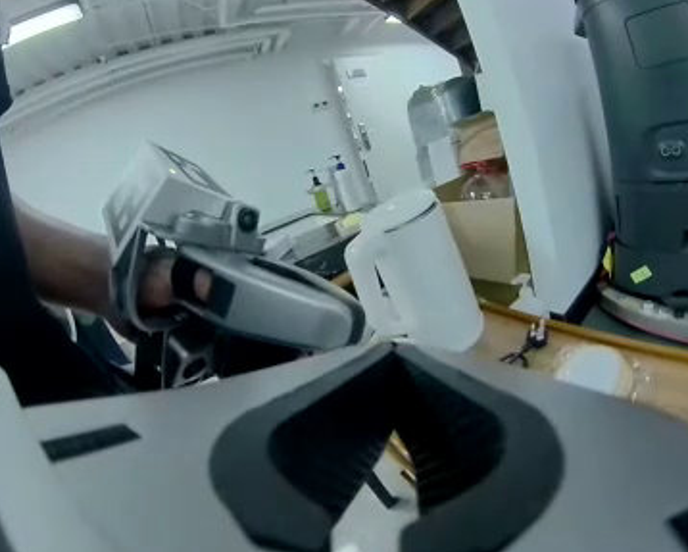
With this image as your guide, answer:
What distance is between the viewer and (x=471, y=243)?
0.887 m

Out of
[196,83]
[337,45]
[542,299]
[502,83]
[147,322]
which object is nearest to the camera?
[147,322]

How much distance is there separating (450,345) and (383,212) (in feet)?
0.814

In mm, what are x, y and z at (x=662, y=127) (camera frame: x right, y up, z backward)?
(681, 283, -341)

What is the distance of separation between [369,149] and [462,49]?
1.582 metres

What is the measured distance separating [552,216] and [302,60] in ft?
11.186

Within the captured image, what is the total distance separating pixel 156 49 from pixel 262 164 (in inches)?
63.10

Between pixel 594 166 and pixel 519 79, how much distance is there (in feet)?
1.637

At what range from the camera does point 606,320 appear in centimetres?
69.9

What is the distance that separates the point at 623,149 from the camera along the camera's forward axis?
1.504ft

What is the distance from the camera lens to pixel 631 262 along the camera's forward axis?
565 mm

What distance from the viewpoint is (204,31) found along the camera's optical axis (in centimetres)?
231.6

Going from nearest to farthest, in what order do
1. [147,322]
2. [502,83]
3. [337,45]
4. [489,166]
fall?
[147,322] → [502,83] → [489,166] → [337,45]

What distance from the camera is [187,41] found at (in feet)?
7.078

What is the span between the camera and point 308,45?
280.6 cm

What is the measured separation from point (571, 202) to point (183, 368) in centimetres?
93.9

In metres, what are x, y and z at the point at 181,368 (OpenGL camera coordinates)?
(-0.101, -0.060, -0.178)

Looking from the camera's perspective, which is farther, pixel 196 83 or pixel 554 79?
pixel 196 83

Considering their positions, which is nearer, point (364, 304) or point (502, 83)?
point (364, 304)

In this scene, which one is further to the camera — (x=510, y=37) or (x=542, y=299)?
(x=542, y=299)

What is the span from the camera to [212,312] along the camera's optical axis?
15.3cm

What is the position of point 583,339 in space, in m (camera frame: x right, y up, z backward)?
(0.337, -0.111, -0.342)

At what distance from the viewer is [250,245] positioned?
8.68 inches
